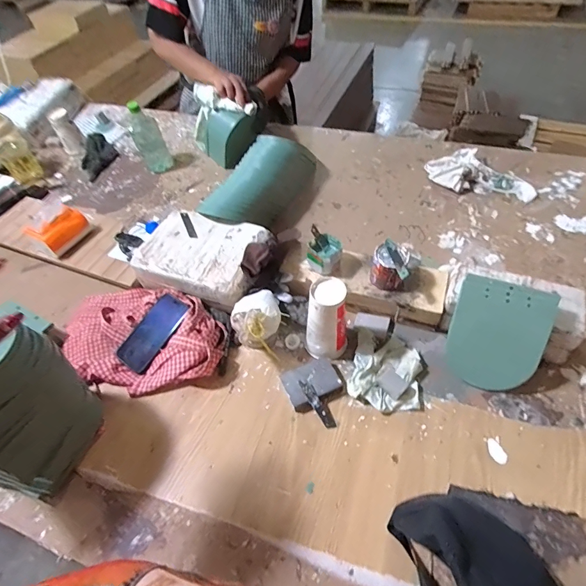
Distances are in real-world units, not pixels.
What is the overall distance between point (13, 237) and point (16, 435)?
78.5cm

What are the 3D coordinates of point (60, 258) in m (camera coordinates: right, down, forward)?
(-0.602, -0.089, 0.955)

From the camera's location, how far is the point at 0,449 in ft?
1.646

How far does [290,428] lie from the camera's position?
0.650 m

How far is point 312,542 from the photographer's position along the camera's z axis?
1.755 feet

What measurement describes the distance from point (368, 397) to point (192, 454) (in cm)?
31.8

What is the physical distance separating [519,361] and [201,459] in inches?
22.30

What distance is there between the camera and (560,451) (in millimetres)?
602

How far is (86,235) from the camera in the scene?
1005 mm

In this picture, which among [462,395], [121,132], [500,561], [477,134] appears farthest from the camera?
[477,134]

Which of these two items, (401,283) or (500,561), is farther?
(401,283)

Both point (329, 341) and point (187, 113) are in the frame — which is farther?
point (187, 113)

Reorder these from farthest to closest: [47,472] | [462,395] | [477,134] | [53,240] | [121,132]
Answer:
[477,134] → [121,132] → [53,240] → [462,395] → [47,472]

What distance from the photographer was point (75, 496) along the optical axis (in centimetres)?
60.1

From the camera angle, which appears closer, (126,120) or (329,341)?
(329,341)

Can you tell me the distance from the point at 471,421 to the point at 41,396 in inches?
27.08

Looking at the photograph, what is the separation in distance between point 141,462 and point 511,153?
1.250m

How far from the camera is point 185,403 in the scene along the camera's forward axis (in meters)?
0.692

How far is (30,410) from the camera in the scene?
1.715ft

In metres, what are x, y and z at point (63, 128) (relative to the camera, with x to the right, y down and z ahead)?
(-0.793, -0.567, 1.277)

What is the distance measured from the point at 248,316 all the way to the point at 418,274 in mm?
361

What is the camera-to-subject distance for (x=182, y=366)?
706 mm

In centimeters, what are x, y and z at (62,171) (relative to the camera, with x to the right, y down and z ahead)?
(-81.3, -42.7, 130.2)
